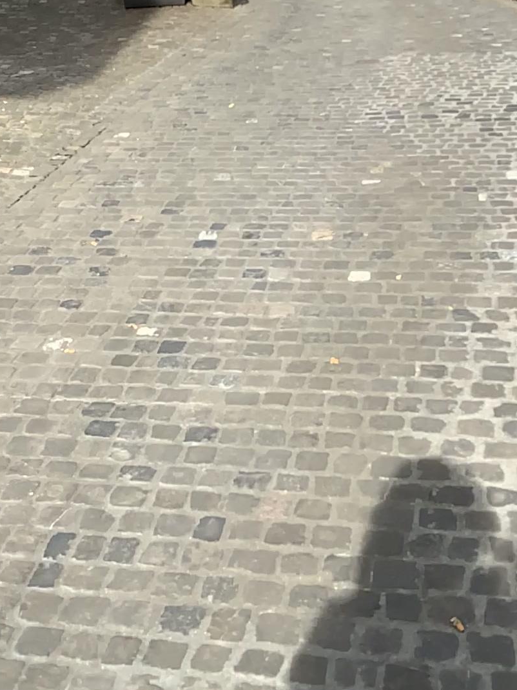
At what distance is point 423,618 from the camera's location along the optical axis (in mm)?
2192

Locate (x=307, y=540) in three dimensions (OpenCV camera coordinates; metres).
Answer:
(0.11, 0.45, 2.44)

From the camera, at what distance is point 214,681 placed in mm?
2073

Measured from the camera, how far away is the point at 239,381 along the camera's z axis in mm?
3141

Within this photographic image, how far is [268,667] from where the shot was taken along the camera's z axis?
2.10 meters

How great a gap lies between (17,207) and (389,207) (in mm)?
1699

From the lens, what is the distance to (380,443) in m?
2.79

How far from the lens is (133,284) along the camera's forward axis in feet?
12.6

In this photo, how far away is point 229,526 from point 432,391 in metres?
0.83

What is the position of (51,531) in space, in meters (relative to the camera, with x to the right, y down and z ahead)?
(-0.50, 0.45, 2.52)

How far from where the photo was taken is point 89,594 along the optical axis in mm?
2319

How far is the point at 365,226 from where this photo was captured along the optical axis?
429 centimetres

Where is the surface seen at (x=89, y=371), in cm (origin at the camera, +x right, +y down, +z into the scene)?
(-53, 8, 325)

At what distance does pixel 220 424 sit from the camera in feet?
9.58
